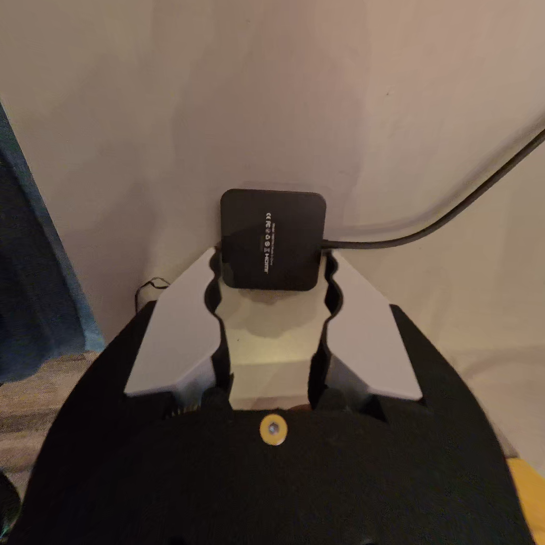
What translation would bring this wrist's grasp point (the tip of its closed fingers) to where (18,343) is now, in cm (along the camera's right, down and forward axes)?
(-21.5, 7.5, 4.1)

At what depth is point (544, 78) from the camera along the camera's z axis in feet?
0.396

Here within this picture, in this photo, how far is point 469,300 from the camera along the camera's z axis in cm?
16.4

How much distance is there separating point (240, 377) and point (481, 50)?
0.818 ft

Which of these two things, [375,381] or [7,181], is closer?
[375,381]

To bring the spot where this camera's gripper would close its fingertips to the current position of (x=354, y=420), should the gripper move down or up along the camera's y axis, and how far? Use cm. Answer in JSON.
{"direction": "down", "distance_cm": 4.8}

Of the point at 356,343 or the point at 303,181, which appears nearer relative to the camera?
the point at 356,343

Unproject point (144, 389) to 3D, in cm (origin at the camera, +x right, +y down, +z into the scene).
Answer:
(-3.4, 3.1, 6.1)

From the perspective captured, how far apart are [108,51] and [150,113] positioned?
0.105 ft

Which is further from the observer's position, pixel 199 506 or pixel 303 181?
pixel 303 181

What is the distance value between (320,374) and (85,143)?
0.216 m

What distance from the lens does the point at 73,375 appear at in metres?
1.078

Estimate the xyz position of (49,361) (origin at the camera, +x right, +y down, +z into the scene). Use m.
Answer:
(-1.022, 0.410, 1.050)

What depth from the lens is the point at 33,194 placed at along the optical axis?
6.56 inches

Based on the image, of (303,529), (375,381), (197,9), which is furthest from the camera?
(197,9)

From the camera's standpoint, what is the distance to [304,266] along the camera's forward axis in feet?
0.472

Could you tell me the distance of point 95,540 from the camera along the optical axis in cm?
3.6

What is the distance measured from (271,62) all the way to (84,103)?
0.341 ft

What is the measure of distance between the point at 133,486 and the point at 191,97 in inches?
6.25

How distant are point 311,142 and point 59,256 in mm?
212

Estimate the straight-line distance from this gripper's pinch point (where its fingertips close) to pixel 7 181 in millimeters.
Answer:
188

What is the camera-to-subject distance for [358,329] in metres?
0.079

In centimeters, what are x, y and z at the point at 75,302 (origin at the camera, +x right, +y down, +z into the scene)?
(-17.6, 2.7, 20.5)

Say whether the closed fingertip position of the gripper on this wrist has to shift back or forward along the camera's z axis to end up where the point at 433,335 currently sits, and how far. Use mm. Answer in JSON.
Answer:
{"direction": "forward", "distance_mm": 21}

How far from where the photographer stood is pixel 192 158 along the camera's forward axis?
0.134 meters

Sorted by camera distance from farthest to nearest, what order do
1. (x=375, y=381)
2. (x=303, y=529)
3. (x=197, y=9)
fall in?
(x=197, y=9)
(x=375, y=381)
(x=303, y=529)

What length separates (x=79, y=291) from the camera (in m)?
0.200
